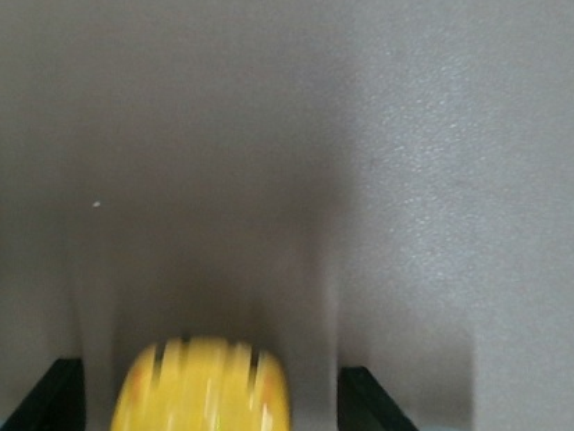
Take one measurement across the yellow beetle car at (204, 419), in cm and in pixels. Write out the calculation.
Actual span ≈ 4.0 cm
Endpoints: (113, 419), (288, 419)
Span in the image = 288 − 113 = 175 px
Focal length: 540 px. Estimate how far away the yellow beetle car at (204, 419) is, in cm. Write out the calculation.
Depth = focal length × actual span / span in the image = 540 × 4.0 / 175 = 12.3 cm
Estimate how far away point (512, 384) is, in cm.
13.6
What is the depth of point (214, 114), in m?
0.140
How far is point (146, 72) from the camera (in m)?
0.141
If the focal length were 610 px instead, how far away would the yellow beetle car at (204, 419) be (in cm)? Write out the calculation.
Depth = focal length × actual span / span in the image = 610 × 4.0 / 175 = 13.9 cm
